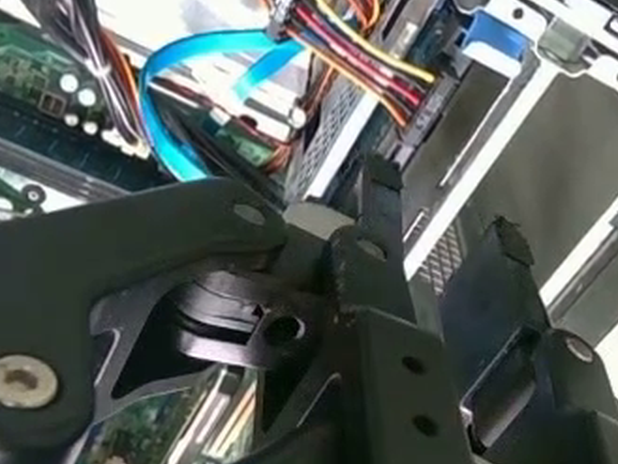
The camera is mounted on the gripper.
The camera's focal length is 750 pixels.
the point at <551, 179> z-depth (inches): 12.0
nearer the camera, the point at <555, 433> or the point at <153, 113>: point at <555, 433>
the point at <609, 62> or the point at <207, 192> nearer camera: point at <207, 192>
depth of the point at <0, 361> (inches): 2.8
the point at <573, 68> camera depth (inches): 8.1
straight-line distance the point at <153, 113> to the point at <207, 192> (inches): 4.3
